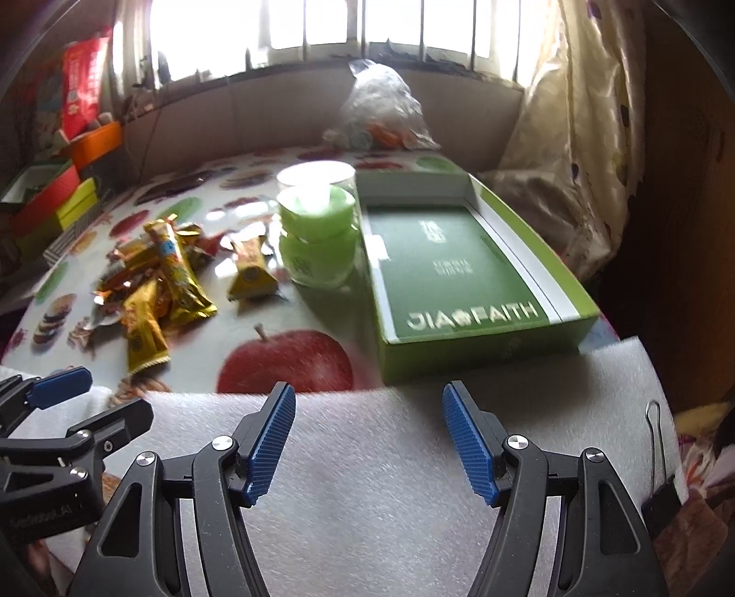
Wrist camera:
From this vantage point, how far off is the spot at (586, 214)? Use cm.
Around 46 cm
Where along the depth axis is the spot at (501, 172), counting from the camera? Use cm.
Around 58 cm
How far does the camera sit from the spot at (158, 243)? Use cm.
Around 20 cm
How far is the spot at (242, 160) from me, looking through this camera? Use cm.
Around 51 cm
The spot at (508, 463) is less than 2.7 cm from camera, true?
No
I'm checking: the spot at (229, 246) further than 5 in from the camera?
Yes
